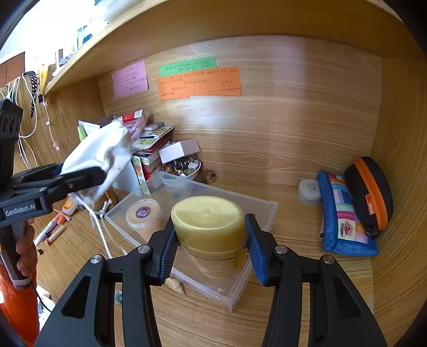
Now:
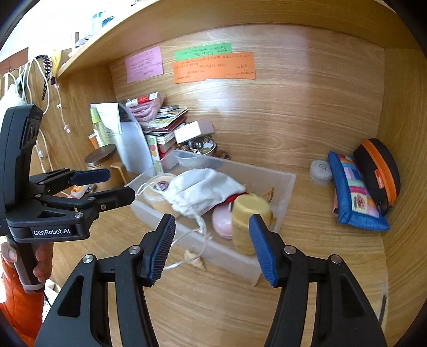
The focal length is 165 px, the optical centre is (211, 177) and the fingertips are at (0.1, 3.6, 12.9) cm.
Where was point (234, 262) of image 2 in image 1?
[211, 289]
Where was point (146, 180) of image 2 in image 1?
[131, 203]
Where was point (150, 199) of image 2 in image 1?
[133, 226]
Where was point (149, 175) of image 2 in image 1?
[136, 195]
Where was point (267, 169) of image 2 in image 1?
[250, 197]
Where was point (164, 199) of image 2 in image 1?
[146, 226]
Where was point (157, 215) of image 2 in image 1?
[137, 244]
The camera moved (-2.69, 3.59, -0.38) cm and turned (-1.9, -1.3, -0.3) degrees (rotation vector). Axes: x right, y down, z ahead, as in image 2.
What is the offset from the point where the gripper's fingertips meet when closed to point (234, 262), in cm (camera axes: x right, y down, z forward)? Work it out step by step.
In image 1: (211, 289)
Lens distortion: too large to triangulate
Depth by eye ≈ 16.5 cm
Right of the camera ≈ 2.7 cm
Down from the camera ≈ 9.4 cm
Offset = (right, down, depth) - fingertips = (2.7, 9.4, 16.5) - (0.1, 3.6, 12.9) = (2.6, 5.8, 3.6) cm
Between the fingers? no
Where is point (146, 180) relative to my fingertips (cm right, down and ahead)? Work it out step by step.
In image 1: (131, 203)
Lens distortion: too large to triangulate
Depth by eye ≈ 30.6 cm
Right of the camera ≈ -12.6 cm
Down from the camera ≈ 0.6 cm
Offset = (right, down, depth) - fingertips = (-12.6, 0.6, 30.6) - (0.1, 3.6, 12.9) = (-12.7, -3.0, 17.7) cm
Between the fingers? no
